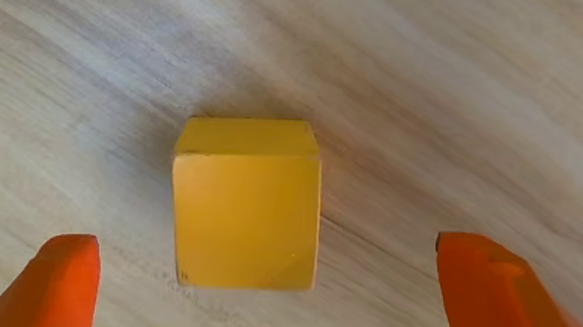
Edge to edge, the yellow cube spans 1.5 inches.
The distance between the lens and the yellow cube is 6.1 inches.
